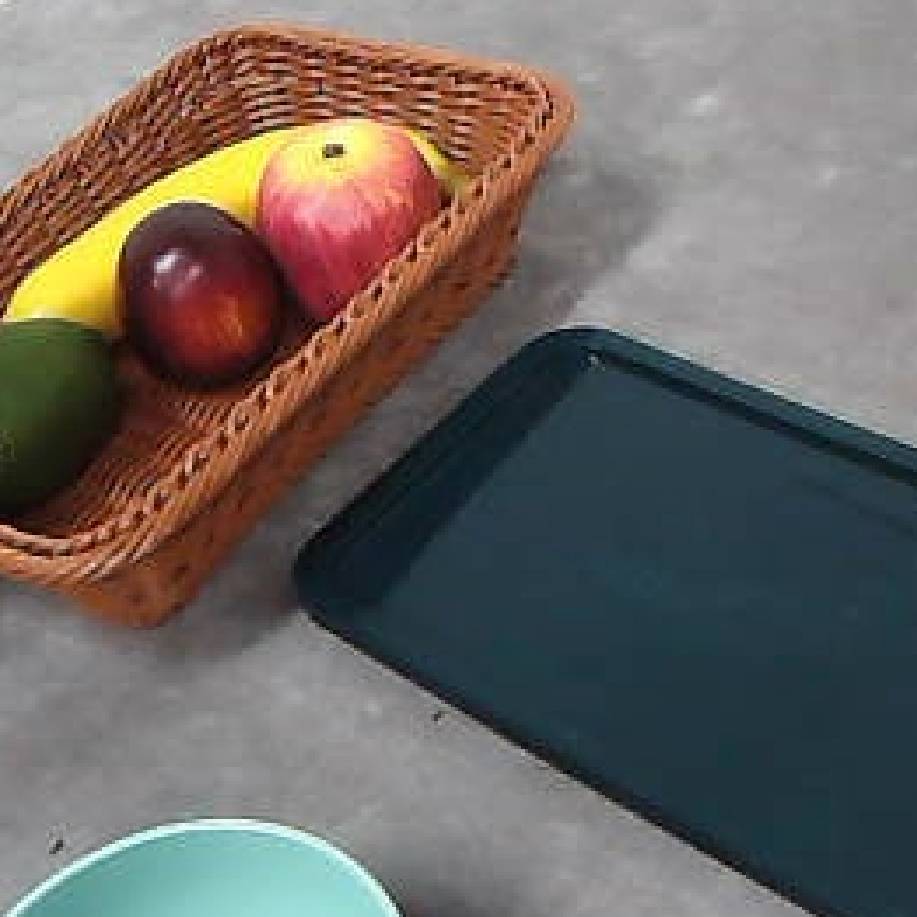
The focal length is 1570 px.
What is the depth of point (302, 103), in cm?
68.1
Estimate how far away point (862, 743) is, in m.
0.448
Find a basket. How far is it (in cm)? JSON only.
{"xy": [369, 337], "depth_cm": 53.5}
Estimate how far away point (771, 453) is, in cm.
53.4
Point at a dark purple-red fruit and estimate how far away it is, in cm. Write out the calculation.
Position in the image: (201, 295)
Edges: (204, 208), (204, 386)
Span in the image = 386 - 208 = 178 px
Physical span ≈ 6.5 cm
Depth = focal length · physical span / span in the image = 1570 · 6.5 / 178 = 57.3 cm
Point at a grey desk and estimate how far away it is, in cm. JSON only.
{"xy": [894, 71], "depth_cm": 68.2}
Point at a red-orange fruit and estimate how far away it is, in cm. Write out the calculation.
Position in the image: (348, 215)
Edges: (273, 262), (411, 138)
Span in the image = √((411 - 273)² + (262 - 138)²) = 186 px
Physical span ≈ 6.8 cm
Depth = focal length · physical span / span in the image = 1570 · 6.8 / 186 = 57.4 cm
